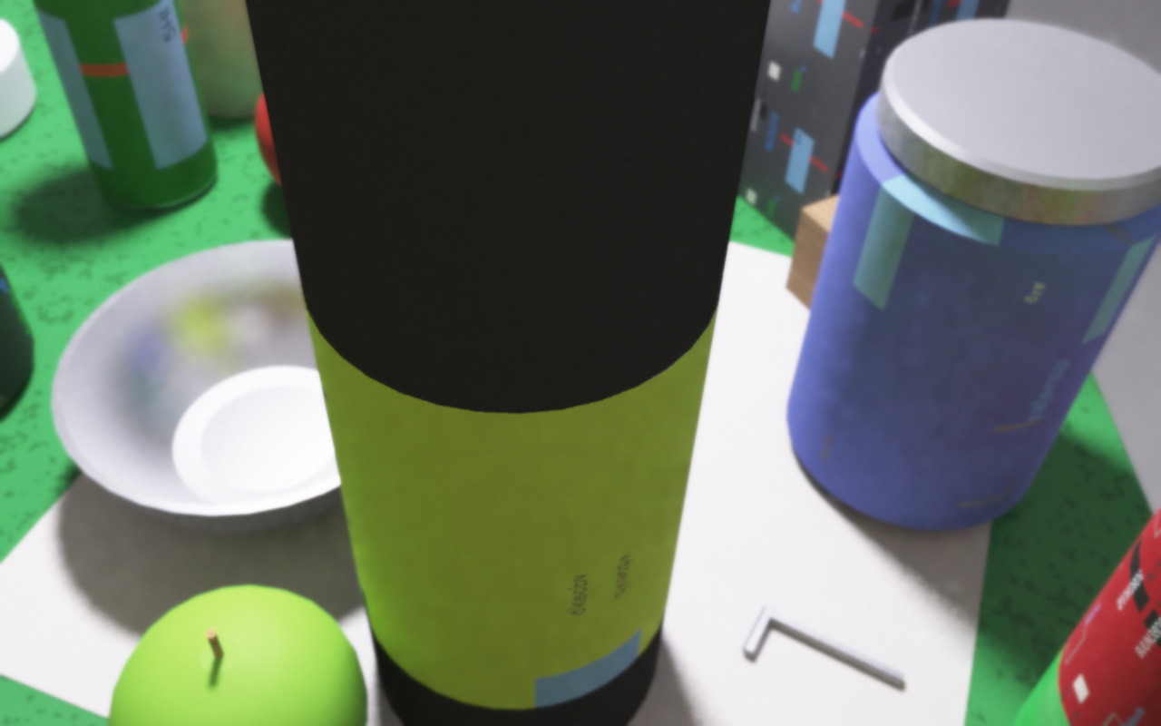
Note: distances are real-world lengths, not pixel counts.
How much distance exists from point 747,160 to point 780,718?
253mm

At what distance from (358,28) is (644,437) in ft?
0.34

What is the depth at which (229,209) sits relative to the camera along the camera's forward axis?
484mm

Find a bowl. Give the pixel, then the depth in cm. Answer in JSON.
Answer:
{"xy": [202, 394], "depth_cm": 40.1}

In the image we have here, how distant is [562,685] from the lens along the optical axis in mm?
279

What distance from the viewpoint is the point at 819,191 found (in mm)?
454

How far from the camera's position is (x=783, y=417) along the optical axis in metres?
0.41

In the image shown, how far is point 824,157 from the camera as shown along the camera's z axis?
1.453 feet

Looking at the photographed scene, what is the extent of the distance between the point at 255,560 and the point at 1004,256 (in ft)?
0.81

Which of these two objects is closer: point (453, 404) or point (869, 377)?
point (453, 404)

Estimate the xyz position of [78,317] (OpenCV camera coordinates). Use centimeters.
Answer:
(-19.8, -1.8, 43.4)

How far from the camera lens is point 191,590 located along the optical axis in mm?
350

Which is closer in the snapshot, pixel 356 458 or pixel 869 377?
pixel 356 458

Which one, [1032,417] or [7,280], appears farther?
[7,280]

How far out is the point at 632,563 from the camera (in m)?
0.25

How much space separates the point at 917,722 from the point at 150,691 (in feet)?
0.71

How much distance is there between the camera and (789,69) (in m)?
0.44

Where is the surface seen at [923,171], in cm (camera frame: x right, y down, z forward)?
(9.0, -5.1, 28.9)
